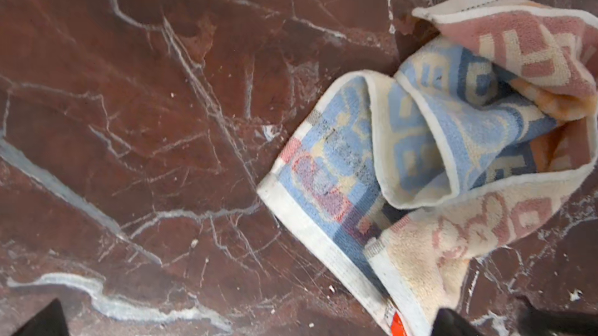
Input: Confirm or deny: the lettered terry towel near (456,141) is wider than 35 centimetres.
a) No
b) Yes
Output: a
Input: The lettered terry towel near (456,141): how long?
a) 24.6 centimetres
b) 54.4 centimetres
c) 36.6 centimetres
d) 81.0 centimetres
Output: a
